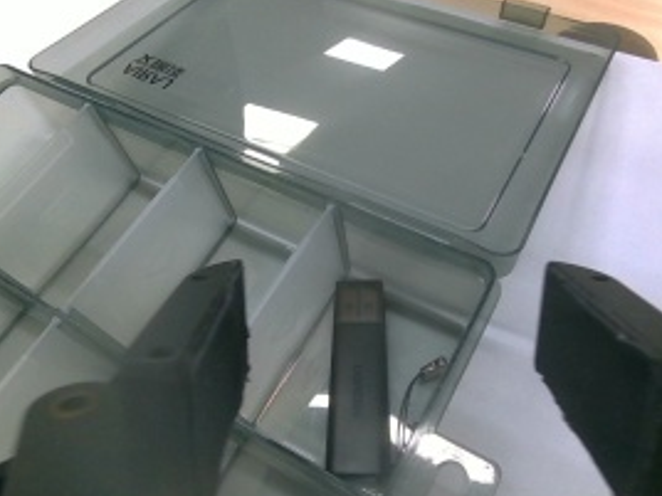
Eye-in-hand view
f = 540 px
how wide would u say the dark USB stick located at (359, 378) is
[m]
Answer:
My estimate is 0.016 m.
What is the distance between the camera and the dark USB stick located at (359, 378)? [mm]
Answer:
157 mm from the camera.
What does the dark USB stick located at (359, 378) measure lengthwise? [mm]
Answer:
60 mm, roughly.
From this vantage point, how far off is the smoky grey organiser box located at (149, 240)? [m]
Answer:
Somewhere near 0.161 m.
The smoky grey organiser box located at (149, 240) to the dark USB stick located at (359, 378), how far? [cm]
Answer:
Roughly 7.5 cm.
